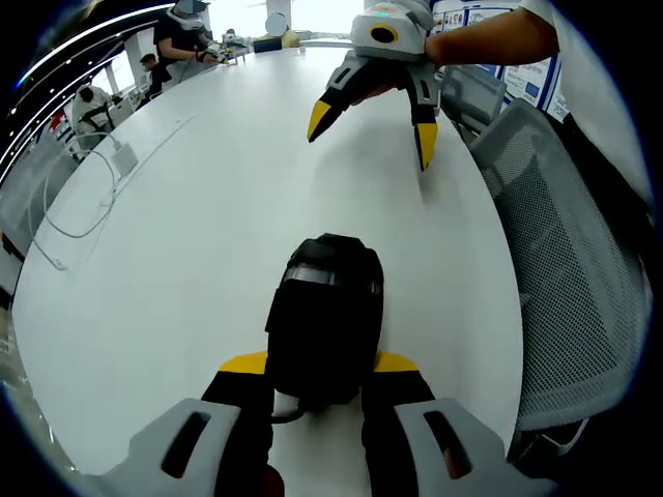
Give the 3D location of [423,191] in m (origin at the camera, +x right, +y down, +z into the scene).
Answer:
(0.116, -0.071, 0.237)

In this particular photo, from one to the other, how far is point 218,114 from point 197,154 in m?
0.17

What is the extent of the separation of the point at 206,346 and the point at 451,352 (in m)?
0.20

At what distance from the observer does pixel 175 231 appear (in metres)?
0.20

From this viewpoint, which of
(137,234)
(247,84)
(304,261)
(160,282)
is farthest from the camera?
(247,84)

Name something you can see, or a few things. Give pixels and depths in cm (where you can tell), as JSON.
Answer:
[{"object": "grey mesh chair", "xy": [559, 238]}, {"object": "black tape measure", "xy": [326, 312], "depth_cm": 7.6}]

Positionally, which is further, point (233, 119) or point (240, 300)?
point (233, 119)

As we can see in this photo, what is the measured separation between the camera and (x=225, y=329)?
153 mm

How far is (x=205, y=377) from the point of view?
0.13 metres

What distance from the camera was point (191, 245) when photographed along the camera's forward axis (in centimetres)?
19.2

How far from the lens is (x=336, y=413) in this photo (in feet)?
0.40

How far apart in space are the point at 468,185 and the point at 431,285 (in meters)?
0.18

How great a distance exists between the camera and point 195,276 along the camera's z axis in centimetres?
17.5

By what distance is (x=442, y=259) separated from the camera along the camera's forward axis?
190mm

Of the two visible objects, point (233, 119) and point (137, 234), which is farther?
point (233, 119)

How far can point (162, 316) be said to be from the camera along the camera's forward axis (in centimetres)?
15.3

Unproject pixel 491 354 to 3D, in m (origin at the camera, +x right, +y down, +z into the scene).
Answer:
(0.151, 0.095, 0.140)

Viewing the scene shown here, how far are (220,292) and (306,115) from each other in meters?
0.33
